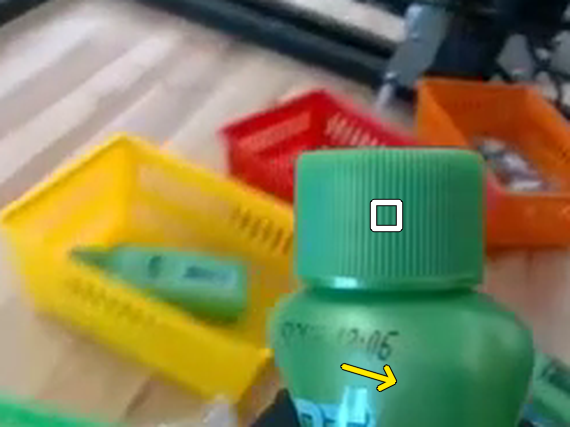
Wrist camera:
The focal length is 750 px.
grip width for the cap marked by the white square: 20 mm
